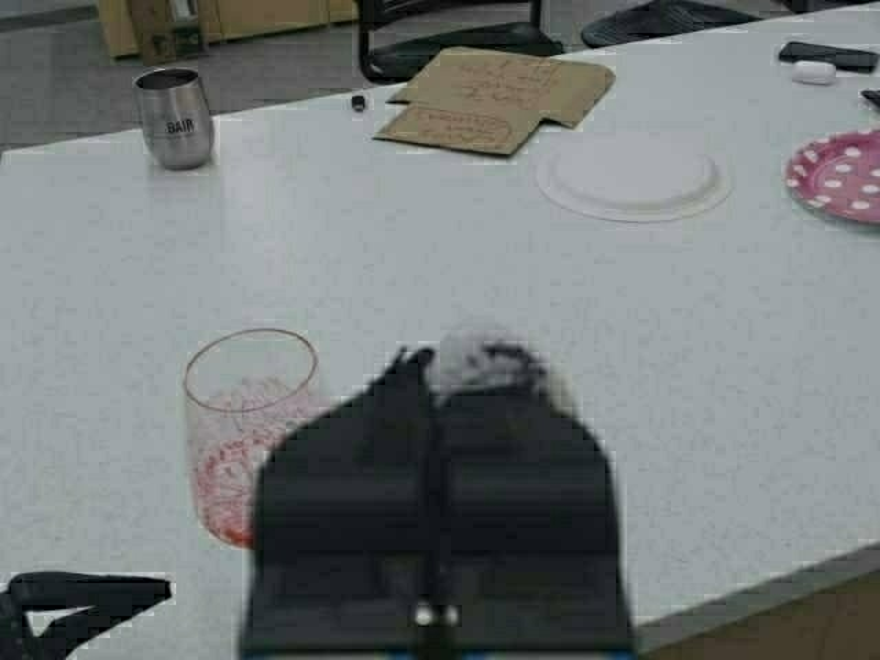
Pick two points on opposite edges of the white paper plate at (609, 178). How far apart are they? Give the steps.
Real span: about 20.9 cm
Edge pixels: (538, 178), (729, 178)
Apparent span = 729 - 538 = 191 px
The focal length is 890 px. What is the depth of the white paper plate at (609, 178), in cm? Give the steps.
Depth = focal length * real span / apparent span = 890 * 20.9 / 191 = 97.4 cm
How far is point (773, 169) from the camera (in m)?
0.98
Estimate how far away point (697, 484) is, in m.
0.61
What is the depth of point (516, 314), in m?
0.78
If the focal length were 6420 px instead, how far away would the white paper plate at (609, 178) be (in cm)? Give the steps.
Depth = focal length * real span / apparent span = 6420 * 20.9 / 191 = 702.5 cm
